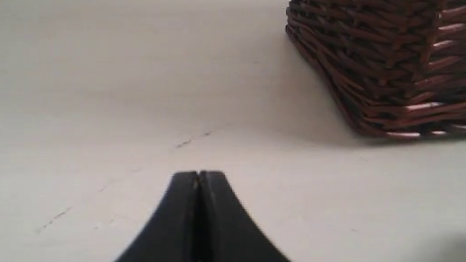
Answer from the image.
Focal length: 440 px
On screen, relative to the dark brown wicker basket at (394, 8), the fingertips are lower.
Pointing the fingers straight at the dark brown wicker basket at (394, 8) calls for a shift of 15.1 centimetres to the right and 0.8 centimetres up.
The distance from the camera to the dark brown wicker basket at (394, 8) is 33.9 centimetres.
